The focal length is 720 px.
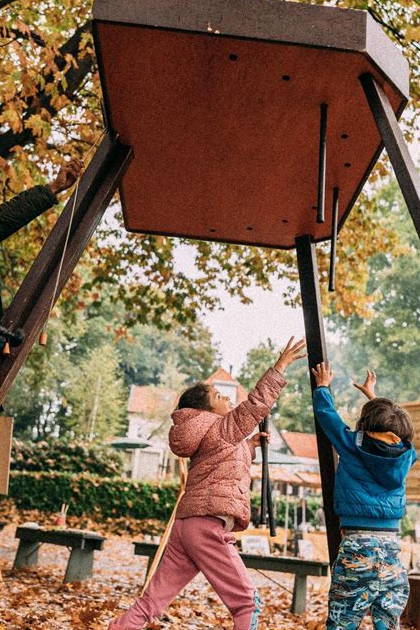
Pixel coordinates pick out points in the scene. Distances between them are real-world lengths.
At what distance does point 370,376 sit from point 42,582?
546 centimetres

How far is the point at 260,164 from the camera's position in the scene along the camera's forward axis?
4349 millimetres

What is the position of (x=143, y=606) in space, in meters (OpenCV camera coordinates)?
(-0.34, 1.49, 3.67)

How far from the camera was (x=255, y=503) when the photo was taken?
71.5 feet

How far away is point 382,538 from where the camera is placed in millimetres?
3571

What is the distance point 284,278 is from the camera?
42.4 ft

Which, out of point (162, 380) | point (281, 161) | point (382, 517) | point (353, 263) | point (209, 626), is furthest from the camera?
point (162, 380)

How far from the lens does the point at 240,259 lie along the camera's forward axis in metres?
12.5

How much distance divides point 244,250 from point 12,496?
1231cm

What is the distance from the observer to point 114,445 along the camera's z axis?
838 inches

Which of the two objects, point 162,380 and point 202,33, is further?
point 162,380

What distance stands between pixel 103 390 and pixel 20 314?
35.0 meters

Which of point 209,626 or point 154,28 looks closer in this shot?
point 154,28

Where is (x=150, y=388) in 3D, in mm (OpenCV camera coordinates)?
(-3395, 4195, 40971)

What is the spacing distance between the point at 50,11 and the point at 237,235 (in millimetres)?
5203

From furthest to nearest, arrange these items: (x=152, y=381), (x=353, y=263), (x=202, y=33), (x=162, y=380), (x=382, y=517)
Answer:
(x=152, y=381) → (x=162, y=380) → (x=353, y=263) → (x=382, y=517) → (x=202, y=33)

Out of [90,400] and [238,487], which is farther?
[90,400]

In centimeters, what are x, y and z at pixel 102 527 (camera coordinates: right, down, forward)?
(-295, 583, 1975)

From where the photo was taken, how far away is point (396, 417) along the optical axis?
145 inches

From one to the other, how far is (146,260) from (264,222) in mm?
6768

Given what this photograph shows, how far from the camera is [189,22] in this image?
120 inches

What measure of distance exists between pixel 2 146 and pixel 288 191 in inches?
182

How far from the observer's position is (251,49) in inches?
123
